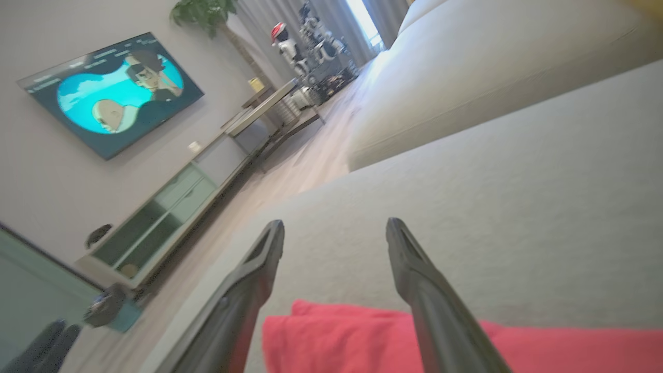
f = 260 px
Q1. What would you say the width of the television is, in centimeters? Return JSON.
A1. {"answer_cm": 77.8}

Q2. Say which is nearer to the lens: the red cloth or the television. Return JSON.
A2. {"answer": "red cloth"}

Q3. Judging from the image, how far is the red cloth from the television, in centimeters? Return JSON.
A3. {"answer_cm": 285.5}

